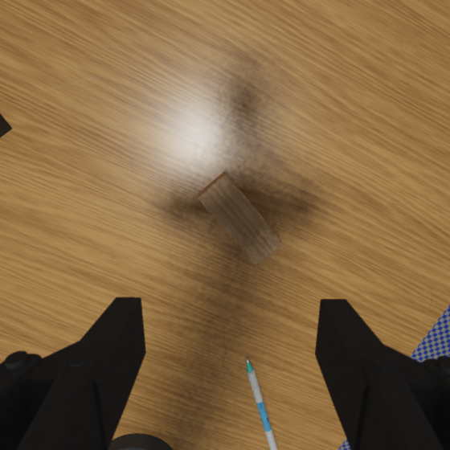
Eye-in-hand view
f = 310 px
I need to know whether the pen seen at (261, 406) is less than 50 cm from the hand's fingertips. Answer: Yes.
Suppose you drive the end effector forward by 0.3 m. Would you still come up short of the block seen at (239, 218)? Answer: No.
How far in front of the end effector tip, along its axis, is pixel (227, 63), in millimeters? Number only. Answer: 179
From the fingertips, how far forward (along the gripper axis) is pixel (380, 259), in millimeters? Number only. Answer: 184
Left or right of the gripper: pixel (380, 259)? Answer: right
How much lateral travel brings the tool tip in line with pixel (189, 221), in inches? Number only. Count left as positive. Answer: 1.5
